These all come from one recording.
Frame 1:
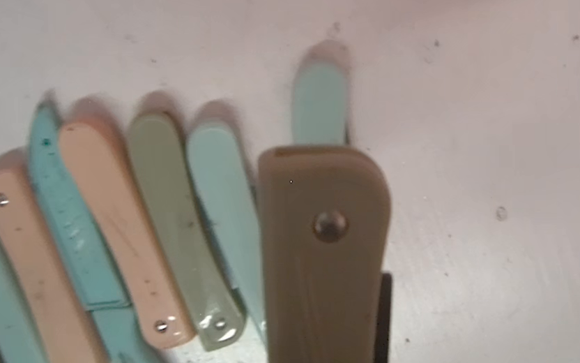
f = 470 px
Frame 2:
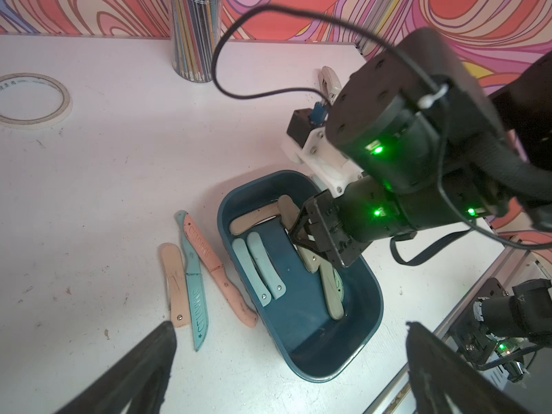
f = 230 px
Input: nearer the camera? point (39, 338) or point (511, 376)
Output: point (39, 338)
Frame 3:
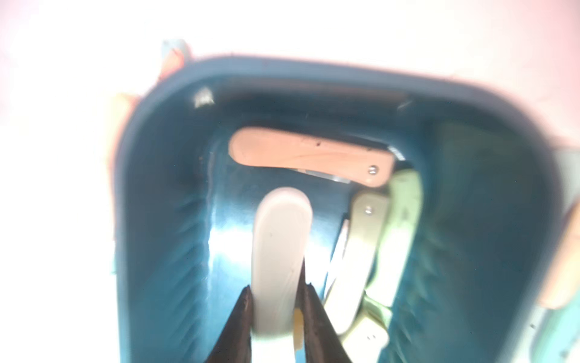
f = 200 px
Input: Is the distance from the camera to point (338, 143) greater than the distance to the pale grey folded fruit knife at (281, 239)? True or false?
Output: true
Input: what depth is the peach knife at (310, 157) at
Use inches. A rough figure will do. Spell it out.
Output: five inches
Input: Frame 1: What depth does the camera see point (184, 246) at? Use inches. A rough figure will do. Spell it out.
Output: eight inches
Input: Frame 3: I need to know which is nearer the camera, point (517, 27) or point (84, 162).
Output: point (517, 27)
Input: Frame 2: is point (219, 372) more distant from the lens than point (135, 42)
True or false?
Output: false
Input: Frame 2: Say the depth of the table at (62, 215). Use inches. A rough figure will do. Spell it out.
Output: twelve inches
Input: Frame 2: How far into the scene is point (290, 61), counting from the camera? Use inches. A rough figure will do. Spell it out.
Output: twenty-four inches
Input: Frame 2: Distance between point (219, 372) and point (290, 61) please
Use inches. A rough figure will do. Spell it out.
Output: twenty-five inches
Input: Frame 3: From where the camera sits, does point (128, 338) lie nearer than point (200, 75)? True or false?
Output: false
